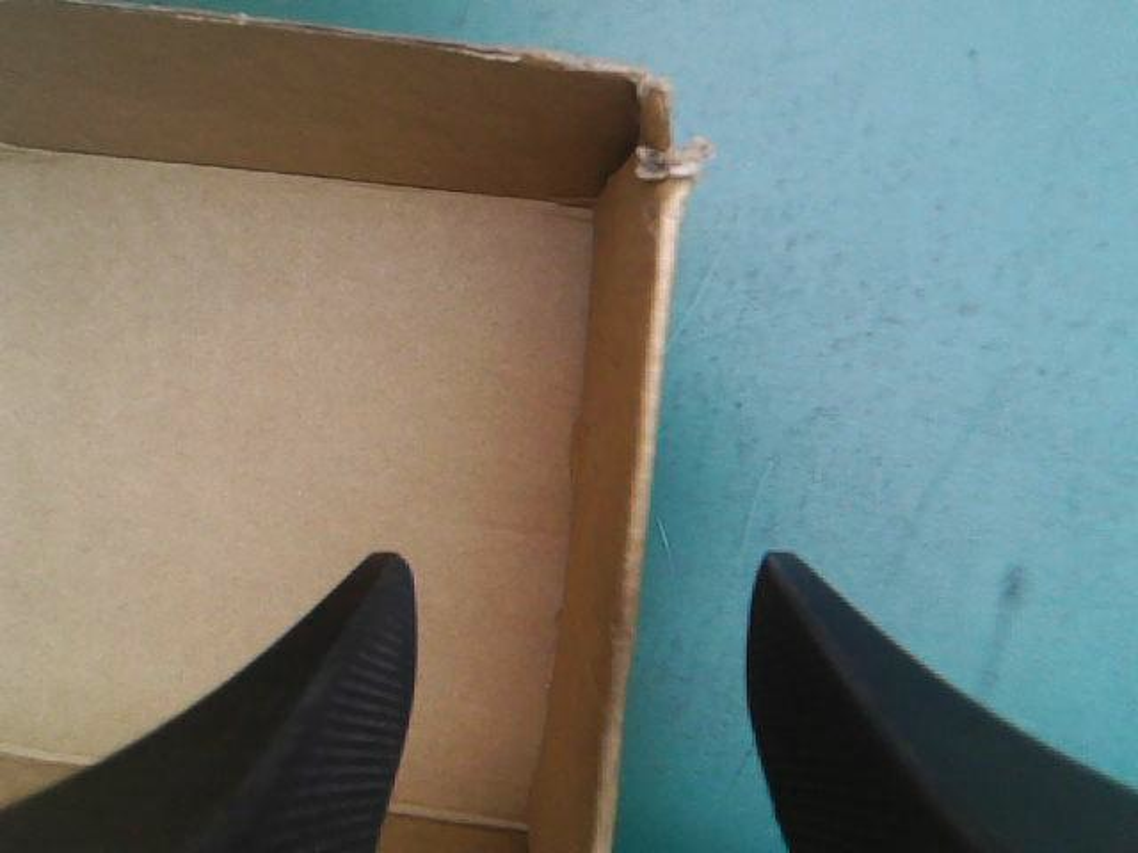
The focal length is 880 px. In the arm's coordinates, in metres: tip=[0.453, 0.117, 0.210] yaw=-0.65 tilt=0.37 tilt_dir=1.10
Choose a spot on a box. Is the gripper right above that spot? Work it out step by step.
Box: pixel (338, 279)
Going straight down, the gripper lands at: (597, 511)
Gap right in the picture ≈ -0.075 m
Gap up in the picture ≈ 0.060 m
Picture right, in the arm's axes = (cos(yaw), sin(yaw)) = (cos(-0.65), sin(-0.65)) = (0.796, -0.605)
Picture up, in the arm's axes = (-sin(yaw), cos(yaw)) = (0.605, 0.796)
Move = gap right × picture right + gap up × picture up = -0.075 × (0.796, -0.605) + 0.060 × (0.605, 0.796) = (-0.023, 0.093) m
Target = tip + move = (0.453, 0.117) + (-0.023, 0.093) = (0.430, 0.210) m
Distance to move = √((-0.023)² + 0.093²) = 0.096 m
Lined up (within 0.02 m)? 0.096 ≥ 0.02, so no
